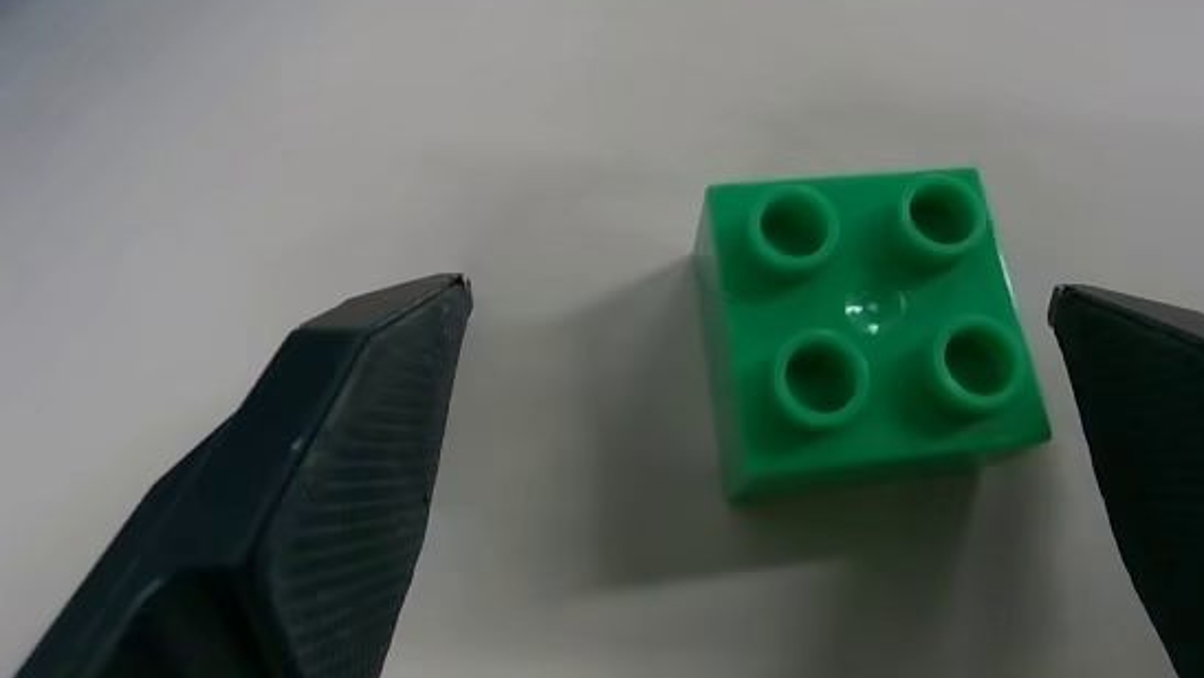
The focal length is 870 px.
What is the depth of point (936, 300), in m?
0.093
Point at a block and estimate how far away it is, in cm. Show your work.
Position in the image: (870, 329)
Edge pixels: (840, 177), (888, 464)
Apparent size = √((888 - 840)² + (464 - 177)²) = 291 px
Real size ≈ 3.1 cm
Depth = focal length × real size / apparent size = 870 × 3.1 / 291 = 9.3 cm
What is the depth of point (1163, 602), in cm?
7.6
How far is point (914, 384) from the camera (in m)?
0.090
